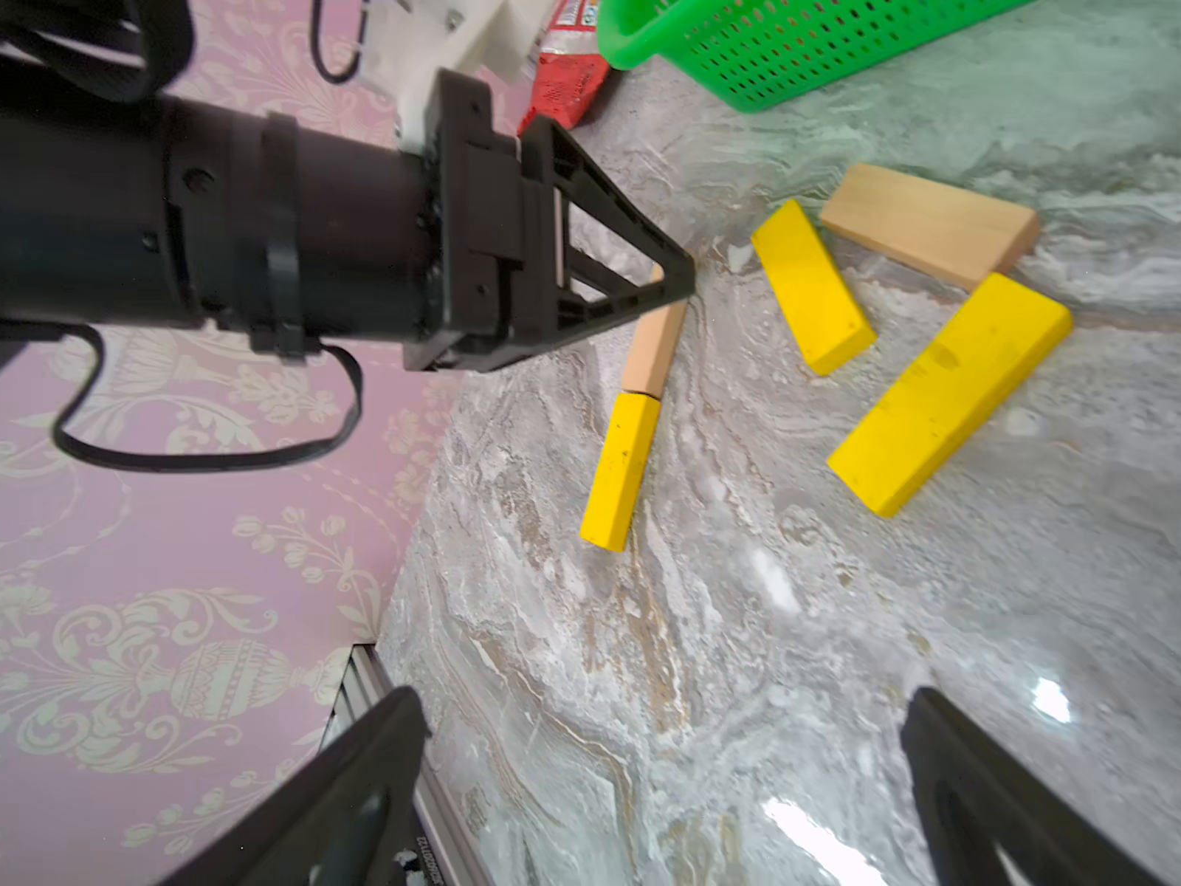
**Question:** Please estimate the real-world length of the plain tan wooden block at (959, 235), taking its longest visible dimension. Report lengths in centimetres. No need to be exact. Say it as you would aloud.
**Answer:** Nine centimetres.

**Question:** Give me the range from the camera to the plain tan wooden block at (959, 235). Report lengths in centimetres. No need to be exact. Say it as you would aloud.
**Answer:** Twenty centimetres.

